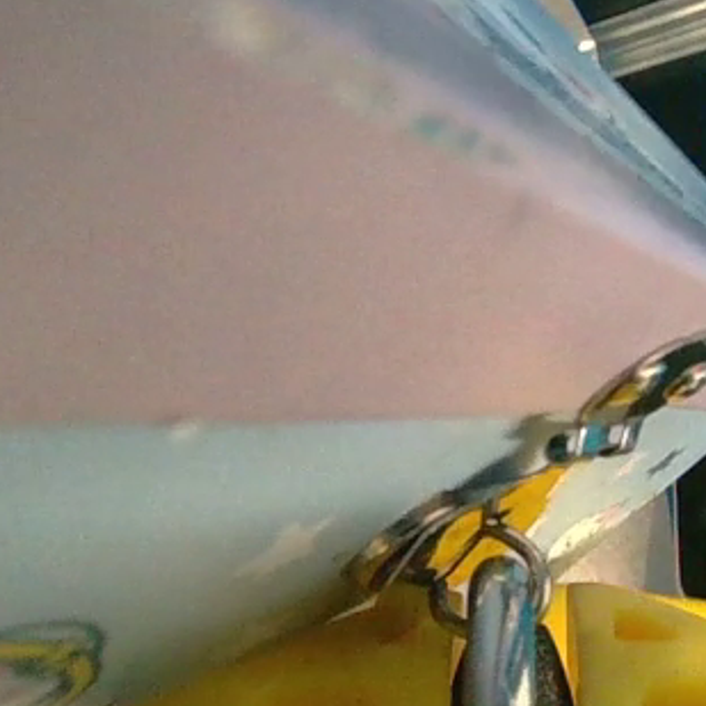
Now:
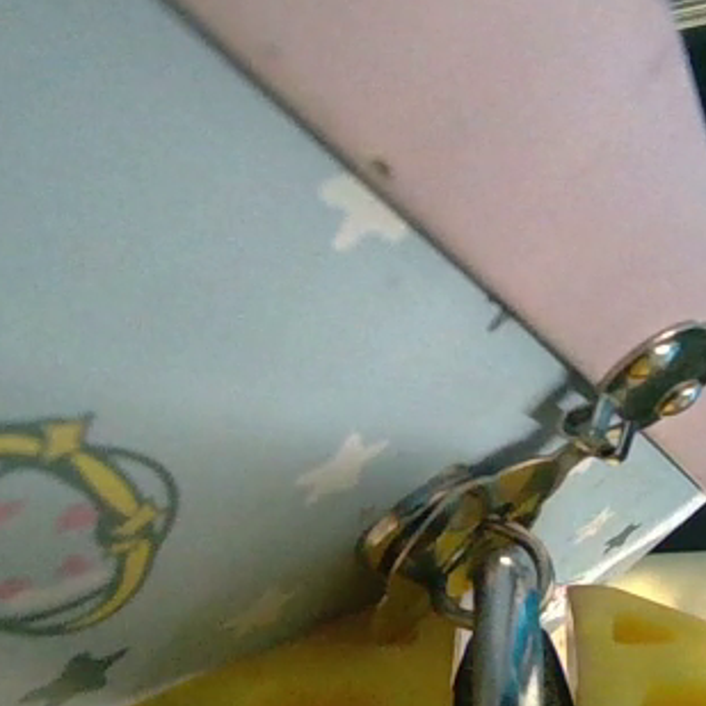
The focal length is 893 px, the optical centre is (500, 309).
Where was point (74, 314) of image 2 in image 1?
out of view
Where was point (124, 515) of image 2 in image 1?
moved
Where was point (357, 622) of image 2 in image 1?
on the gripper
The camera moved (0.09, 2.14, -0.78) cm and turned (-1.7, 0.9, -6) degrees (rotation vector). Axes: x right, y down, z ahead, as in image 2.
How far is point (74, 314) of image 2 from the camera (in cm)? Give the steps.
Match in image 1: out of view, so can't triangulate
Depth by eye ≈ 4.2 cm
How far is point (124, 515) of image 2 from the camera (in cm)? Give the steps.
Match in image 1: it moved, so can't triangulate
Depth by eye ≈ 5.4 cm
